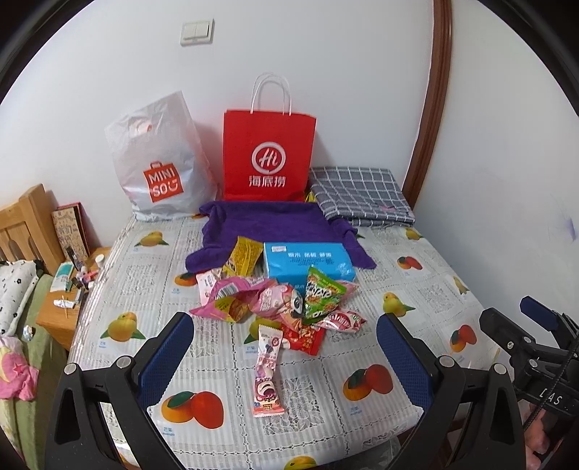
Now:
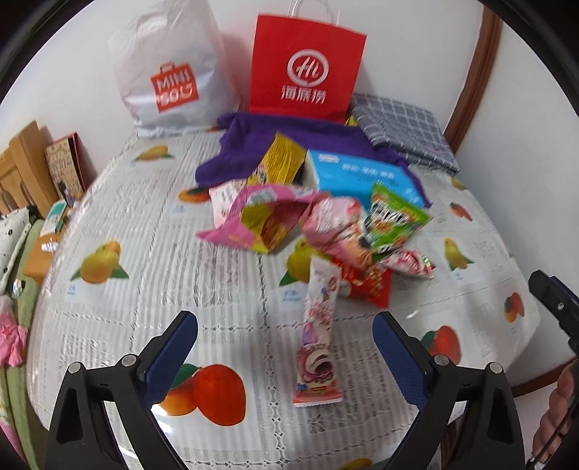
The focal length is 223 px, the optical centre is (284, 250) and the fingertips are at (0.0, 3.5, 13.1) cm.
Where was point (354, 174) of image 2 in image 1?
[297, 260]
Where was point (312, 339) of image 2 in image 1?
[261, 375]
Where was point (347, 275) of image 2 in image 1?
[286, 335]
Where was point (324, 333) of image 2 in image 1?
[269, 371]
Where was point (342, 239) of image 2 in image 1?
[281, 312]
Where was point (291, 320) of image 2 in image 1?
[251, 364]
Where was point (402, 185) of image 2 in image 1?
[337, 261]
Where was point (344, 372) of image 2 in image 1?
[287, 397]
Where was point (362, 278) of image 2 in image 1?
[297, 336]
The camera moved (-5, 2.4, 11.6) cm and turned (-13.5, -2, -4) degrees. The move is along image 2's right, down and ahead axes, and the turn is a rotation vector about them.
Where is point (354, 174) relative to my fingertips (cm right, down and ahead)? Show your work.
In image 1: (297, 260)
Lens distortion: too large to triangulate
Depth ≈ 25.0 cm
Right of the camera ≈ 8.5 cm
Down from the camera ≈ -9.3 cm
From the fingertips = (right, down, depth) - fingertips = (8.5, -9.3, 25.0) - (0.0, 3.5, 13.1) = (8.5, -12.8, 11.9) cm
Between the fingers? no
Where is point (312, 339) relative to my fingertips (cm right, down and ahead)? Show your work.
In image 1: (261, 375)
Lens distortion: too large to triangulate
Depth ≈ 16.1 cm
Right of the camera ≈ 2.1 cm
Down from the camera ≈ 6.8 cm
From the fingertips = (right, down, depth) - fingertips = (2.1, 6.8, 16.1) - (0.0, 3.5, 13.1) = (2.1, 3.3, 3.0) cm
Between the fingers? no
